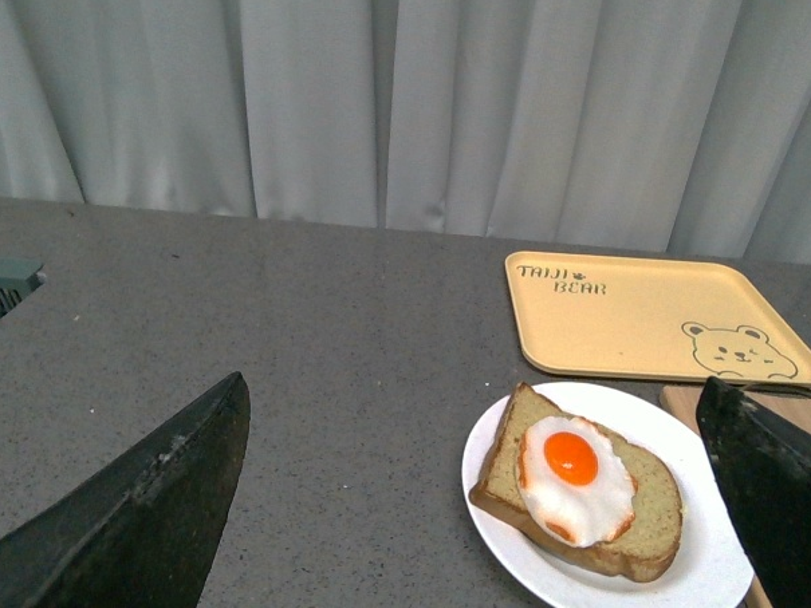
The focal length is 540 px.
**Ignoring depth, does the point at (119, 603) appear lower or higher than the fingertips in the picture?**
Lower.

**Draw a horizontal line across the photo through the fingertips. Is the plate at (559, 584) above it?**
No.

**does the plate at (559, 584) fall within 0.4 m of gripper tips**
Yes.

